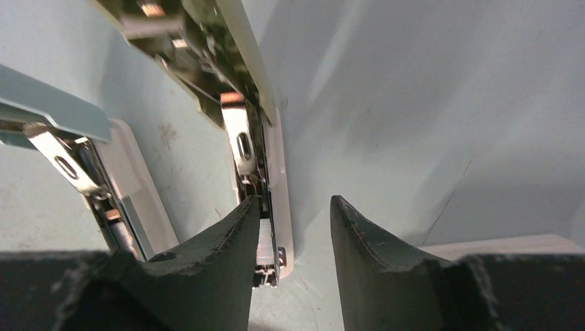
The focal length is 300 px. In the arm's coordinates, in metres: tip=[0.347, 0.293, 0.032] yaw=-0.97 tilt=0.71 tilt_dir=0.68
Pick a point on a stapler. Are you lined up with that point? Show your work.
Stapler: pixel (192, 34)
Going straight down, the gripper lands at: (296, 188)
Error right in the picture ≈ -0.016 m
Error up in the picture ≈ 0.062 m
Picture right, in the arm's axes = (cos(yaw), sin(yaw)) = (cos(-0.97), sin(-0.97)) = (0.565, -0.825)
Picture up, in the arm's axes = (-sin(yaw), cos(yaw)) = (0.825, 0.565)
Move = error right * picture right + error up * picture up = -0.016 * (0.565, -0.825) + 0.062 * (0.825, 0.565) = (0.042, 0.048) m
Goal = tip + move = (0.347, 0.293) + (0.042, 0.048) = (0.389, 0.341) m
Distance to move = sqrt(0.042^2 + 0.048^2) = 0.064 m
Lined up (within 0.02 m)? 0.064 >= 0.02, so no
